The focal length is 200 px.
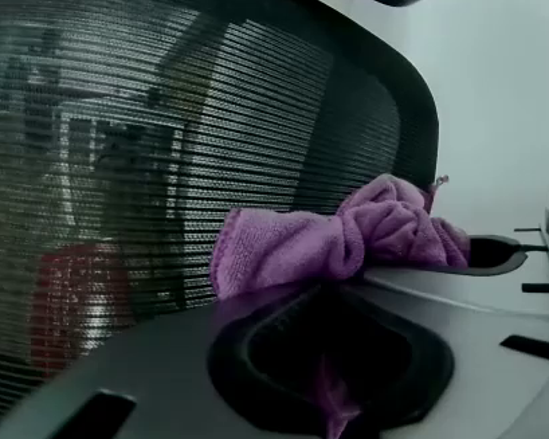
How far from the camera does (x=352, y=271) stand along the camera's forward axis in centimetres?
10.8

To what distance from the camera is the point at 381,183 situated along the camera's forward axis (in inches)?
4.83

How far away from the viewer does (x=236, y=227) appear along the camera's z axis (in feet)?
0.342

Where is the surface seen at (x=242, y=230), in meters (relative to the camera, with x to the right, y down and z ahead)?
(-0.016, 0.006, 0.104)

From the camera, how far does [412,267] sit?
103mm

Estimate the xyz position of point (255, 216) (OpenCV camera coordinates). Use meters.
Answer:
(-0.010, -0.001, 0.105)

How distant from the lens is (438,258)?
99mm

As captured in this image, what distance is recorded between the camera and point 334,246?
0.109 meters

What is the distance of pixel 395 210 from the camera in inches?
4.25

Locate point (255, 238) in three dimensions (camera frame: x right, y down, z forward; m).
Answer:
(-0.010, 0.010, 0.106)

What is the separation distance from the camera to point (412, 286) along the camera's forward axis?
92 millimetres

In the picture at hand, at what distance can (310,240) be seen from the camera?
109mm
